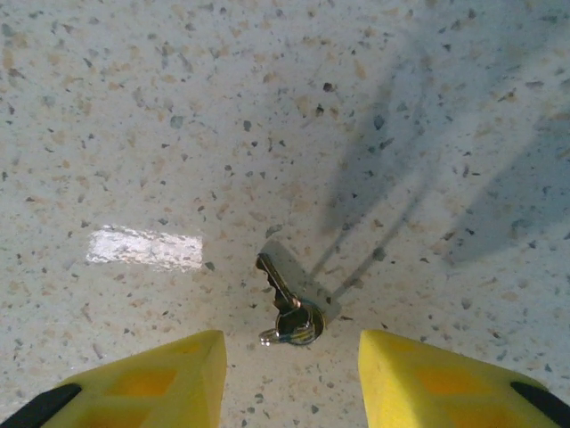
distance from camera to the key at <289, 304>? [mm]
99 mm
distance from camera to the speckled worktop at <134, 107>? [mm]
87 mm
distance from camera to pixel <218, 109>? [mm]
85 mm
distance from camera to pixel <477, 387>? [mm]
63 mm
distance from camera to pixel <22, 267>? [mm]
106 mm
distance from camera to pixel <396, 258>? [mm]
92 mm
